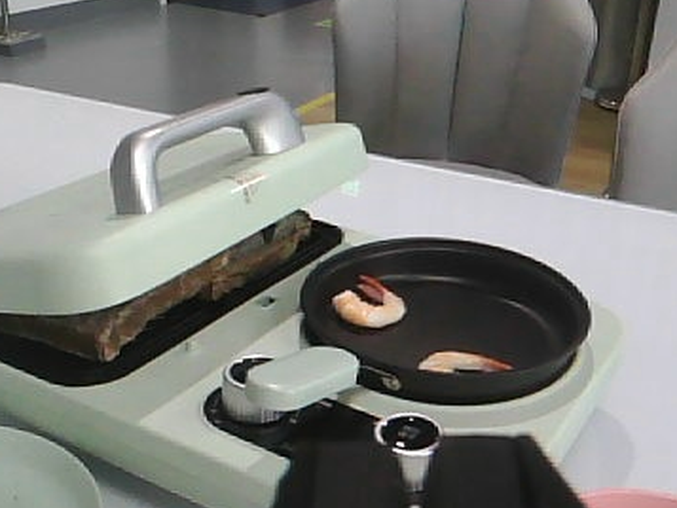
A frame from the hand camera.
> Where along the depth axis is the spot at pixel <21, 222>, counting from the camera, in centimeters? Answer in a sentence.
From the viewpoint of this photo, the spot at pixel <21, 222> is 51.0 centimetres away.
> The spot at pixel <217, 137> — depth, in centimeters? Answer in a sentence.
The picture puts the spot at pixel <217, 137> at a depth of 65.3 centimetres.
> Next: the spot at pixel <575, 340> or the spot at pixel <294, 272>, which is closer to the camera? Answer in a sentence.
Out of the spot at pixel <575, 340> and the spot at pixel <294, 272>, closest to the camera is the spot at pixel <575, 340>.
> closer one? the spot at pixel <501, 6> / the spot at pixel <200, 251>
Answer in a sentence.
Between the spot at pixel <501, 6> and the spot at pixel <200, 251>, the lens is nearest to the spot at pixel <200, 251>.
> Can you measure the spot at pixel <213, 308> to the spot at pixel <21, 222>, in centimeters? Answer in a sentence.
As the crow flies, the spot at pixel <213, 308> to the spot at pixel <21, 222> is 11.3 centimetres.
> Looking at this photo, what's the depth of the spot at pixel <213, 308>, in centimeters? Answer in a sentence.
Looking through the camera, the spot at pixel <213, 308> is about 54.7 centimetres away.
